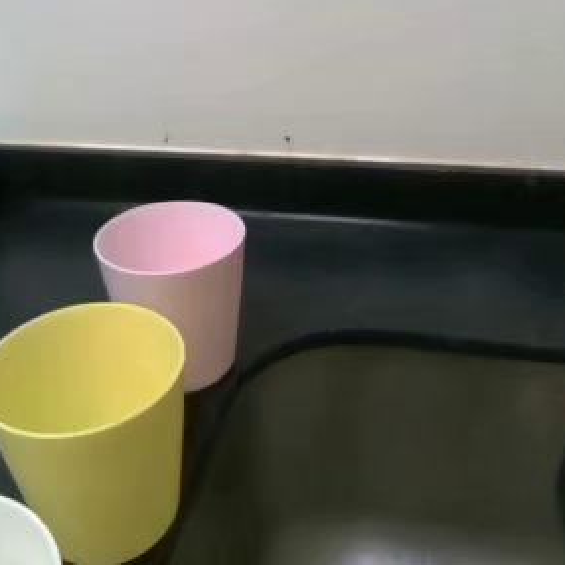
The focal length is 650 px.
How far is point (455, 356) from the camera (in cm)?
36.2
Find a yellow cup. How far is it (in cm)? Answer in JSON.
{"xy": [78, 378], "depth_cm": 27.8}
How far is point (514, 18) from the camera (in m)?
0.437
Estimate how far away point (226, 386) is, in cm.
33.9
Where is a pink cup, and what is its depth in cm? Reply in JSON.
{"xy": [170, 245], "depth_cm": 35.8}
